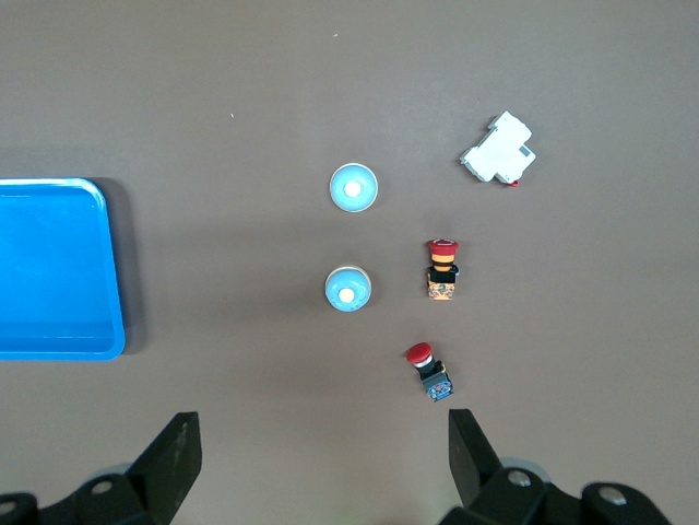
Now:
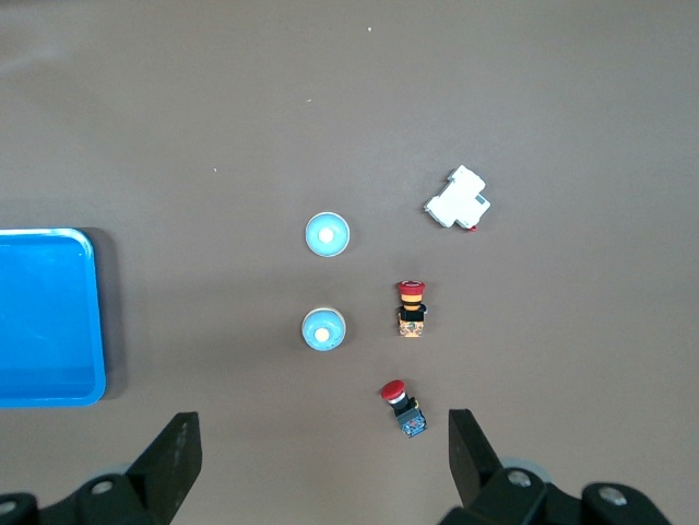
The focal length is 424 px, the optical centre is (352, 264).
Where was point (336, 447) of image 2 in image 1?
[359, 408]
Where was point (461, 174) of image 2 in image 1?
[505, 121]
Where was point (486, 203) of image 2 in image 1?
[531, 156]
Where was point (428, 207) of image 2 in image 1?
[465, 159]
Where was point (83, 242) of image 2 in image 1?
[95, 193]
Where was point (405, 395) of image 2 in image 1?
[432, 359]
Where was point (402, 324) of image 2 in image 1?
[432, 285]
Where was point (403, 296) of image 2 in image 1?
[434, 256]
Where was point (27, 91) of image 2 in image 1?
[25, 23]
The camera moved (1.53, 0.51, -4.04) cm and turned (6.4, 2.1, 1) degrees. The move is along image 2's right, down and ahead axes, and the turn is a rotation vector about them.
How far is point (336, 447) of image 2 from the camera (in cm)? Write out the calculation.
Same point in image 1: (359, 408)
Lens distortion: small
With the camera's turn undone = (359, 408) rotated by (-6.4, -2.1, -1) degrees = (346, 463)
Parallax in y = 463 - 447 = 16 px
Pixels from centre = 463 - 264 = 199 px
Depth = (focal length × move down - pixels from centre × move ahead) / parallax = (424 × 0.51 - 199 × (-4.04)) / 16 = (216.24 - (-803.96)) / 16 = 1020.2 / 16 = 63.8 cm
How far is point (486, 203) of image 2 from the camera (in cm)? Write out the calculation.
Same point in image 1: (531, 156)
Lens distortion: small
With the camera's turn undone = (531, 156) rotated by (-6.4, -2.1, -1) degrees = (508, 204)
Parallax in x = 508 - 486 = 22 px
Pixels from centre = 508 - 352 = 156 px
Depth = (focal length × move right - pixels from centre × move ahead) / parallax = (424 × 1.53 - 156 × (-4.04)) / 22 = (648.72 - (-630.24)) / 22 = 1278.96 / 22 = 58.1 cm
